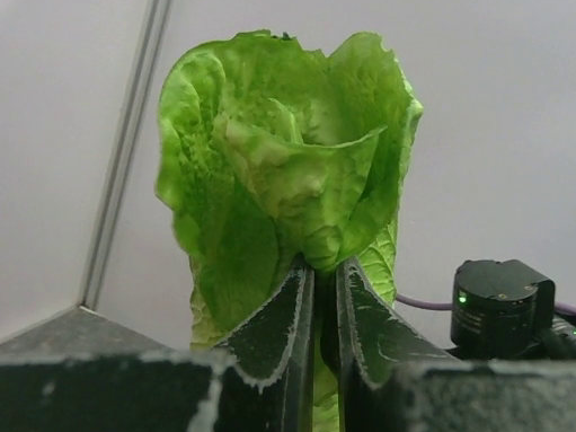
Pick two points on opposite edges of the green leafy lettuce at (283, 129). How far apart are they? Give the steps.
Physical span ≈ 6.8 cm
Opposite edges: (261, 31), (317, 270)
Span in the image = √((317 − 261)² + (270 − 31)²) = 245 px
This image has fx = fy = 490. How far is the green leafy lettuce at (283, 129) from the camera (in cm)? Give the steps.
Depth = focal length × physical span / span in the image = 490 × 6.8 / 245 = 13.6 cm
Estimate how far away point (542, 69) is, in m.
0.707
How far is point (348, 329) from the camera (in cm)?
8.9
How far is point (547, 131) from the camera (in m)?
0.718
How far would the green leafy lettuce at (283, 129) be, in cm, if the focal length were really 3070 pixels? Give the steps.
Depth = focal length × physical span / span in the image = 3070 × 6.8 / 245 = 85.2 cm
